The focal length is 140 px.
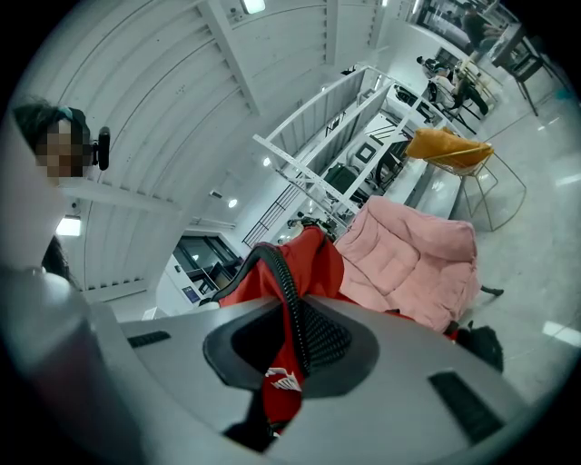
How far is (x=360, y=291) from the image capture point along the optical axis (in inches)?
27.63

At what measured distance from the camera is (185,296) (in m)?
2.51

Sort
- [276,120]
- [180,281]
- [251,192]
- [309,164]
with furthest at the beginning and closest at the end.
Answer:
[251,192] → [180,281] → [276,120] → [309,164]

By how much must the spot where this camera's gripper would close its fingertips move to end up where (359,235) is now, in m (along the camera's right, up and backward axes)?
(0.456, 0.008, -0.780)

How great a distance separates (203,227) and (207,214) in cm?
59.4

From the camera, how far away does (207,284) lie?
12.538 feet

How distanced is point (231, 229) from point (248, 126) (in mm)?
5800

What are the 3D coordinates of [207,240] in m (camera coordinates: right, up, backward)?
(-3.970, -0.510, -5.670)

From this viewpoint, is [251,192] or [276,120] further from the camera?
[251,192]

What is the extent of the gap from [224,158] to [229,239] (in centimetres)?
545.3

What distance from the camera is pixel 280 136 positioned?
1.19 metres

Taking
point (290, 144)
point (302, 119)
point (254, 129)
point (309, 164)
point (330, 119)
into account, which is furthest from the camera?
point (254, 129)

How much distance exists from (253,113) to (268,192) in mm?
5005

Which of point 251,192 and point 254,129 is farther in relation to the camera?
point 251,192

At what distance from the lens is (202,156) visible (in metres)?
1.59

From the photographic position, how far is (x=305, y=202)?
644.7 cm

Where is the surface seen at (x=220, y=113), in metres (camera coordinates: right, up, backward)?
(-0.961, 1.507, -1.337)

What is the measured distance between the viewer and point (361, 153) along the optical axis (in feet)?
3.81

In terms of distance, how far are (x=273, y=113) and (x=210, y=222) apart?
5.34 m

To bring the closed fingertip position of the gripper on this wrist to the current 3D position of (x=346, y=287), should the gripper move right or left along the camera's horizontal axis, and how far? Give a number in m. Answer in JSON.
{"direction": "right", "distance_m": 0.315}

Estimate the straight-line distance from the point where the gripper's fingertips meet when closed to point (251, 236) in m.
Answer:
6.96

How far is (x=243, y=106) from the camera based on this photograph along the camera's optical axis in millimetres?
1513

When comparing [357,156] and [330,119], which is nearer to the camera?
[357,156]

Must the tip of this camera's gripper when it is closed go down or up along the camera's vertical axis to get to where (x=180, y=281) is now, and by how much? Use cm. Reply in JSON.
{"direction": "down", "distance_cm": 124.8}

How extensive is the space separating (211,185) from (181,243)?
3674 mm

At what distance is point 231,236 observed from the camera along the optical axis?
6699 mm

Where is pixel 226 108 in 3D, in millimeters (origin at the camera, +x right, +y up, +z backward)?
(-892, 1588, -1352)
